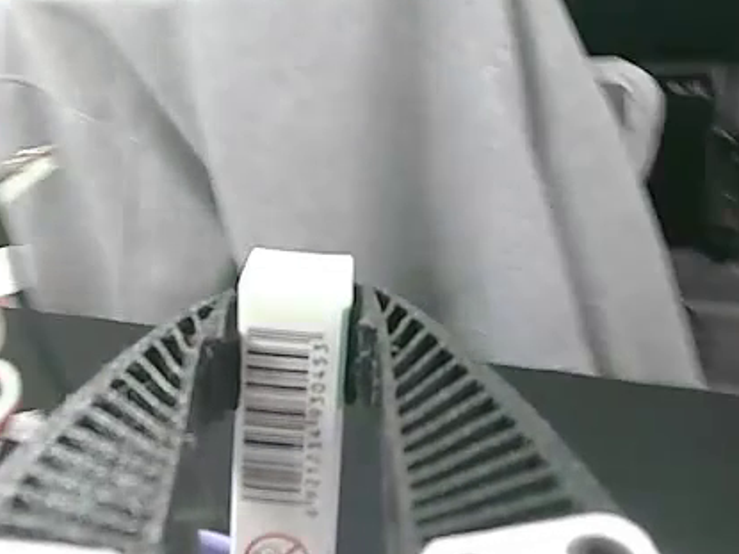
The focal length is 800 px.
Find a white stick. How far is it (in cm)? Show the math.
Position in the image: (294, 412)
Opposite edges: (236, 426), (341, 434)
Apparent size = sqrt((341 - 236)^2 + (434 - 426)^2) = 105 px
Real size ≈ 1.7 cm
Depth = focal length * real size / apparent size = 800 * 1.7 / 105 = 13.0 cm
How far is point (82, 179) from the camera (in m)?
0.849
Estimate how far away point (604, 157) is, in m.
0.688
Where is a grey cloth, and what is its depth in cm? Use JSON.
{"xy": [369, 109], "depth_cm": 71.3}
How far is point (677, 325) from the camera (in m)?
0.698
